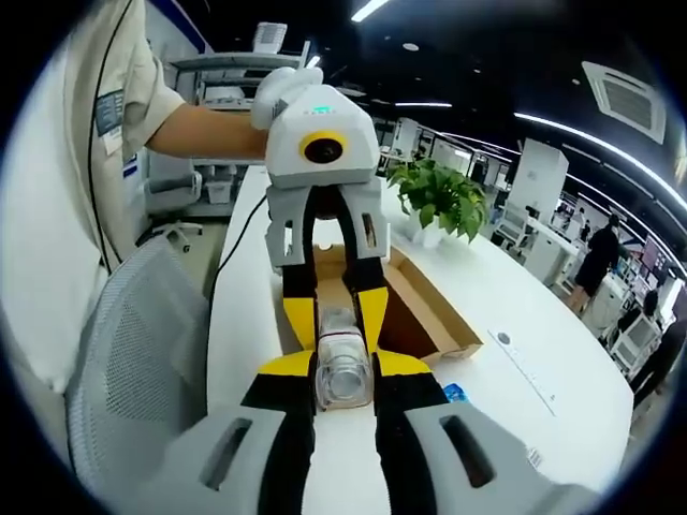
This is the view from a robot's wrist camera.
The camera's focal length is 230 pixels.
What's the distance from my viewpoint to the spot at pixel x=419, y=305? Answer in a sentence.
The distance between the camera and the spot at pixel x=419, y=305 comes out to 18.2 inches.
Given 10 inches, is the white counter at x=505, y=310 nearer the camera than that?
No.
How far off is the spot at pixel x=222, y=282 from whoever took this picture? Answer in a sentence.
In this image, the depth of the spot at pixel x=222, y=282 is roughly 16.7 inches.
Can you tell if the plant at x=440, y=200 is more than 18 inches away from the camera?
Yes.
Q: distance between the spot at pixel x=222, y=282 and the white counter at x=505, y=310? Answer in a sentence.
Going straight from the spot at pixel x=222, y=282 to the white counter at x=505, y=310 covers 28.6 inches.
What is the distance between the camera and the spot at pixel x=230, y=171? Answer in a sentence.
The range from the camera to the spot at pixel x=230, y=171 is 99.5 inches.
